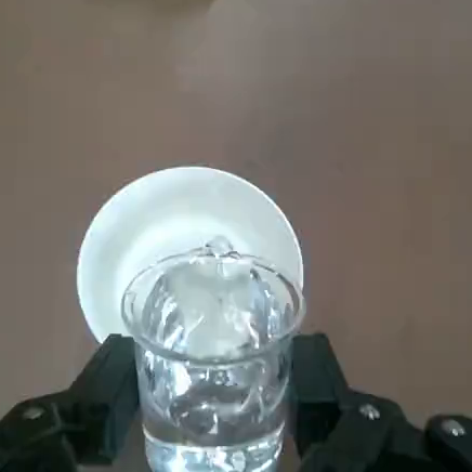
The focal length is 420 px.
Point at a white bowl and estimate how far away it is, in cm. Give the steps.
Location: (168, 212)
Opposite edges: (76, 271), (283, 213)
Span in pixels = sqrt((283 - 76)^2 + (271 - 213)^2) = 215 px
Physical span ≈ 11.7 cm
Depth = focal length * physical span / span in pixels = 420 * 11.7 / 215 = 22.9 cm
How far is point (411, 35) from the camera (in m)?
0.38
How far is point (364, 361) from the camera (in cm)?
26.1
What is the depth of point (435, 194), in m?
0.32
